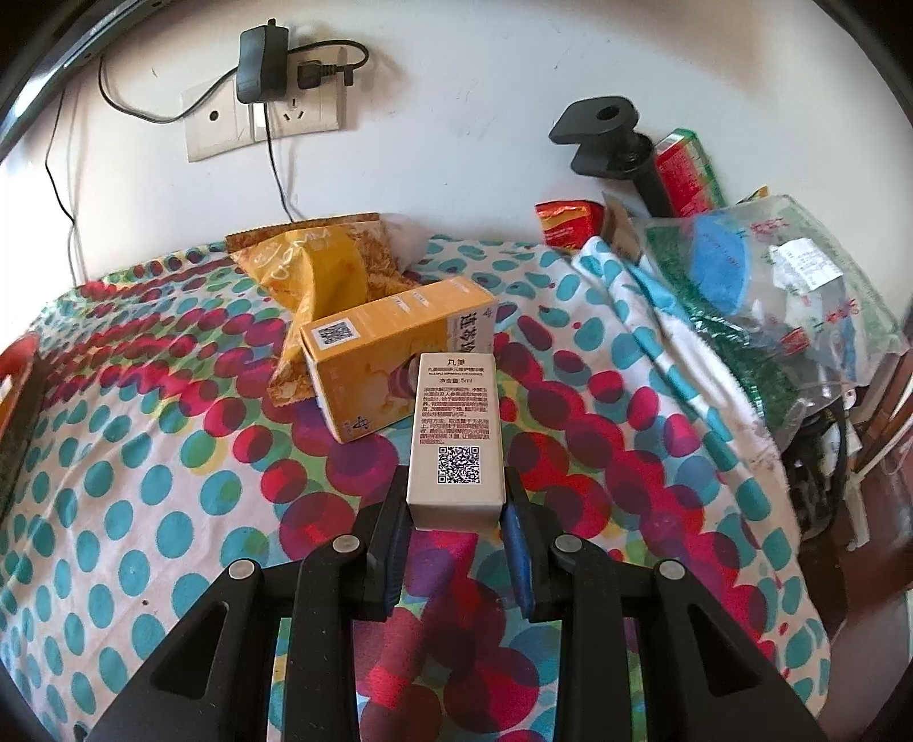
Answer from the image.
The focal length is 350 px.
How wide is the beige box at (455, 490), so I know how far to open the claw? 28 mm
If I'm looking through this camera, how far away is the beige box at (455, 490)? 99 mm
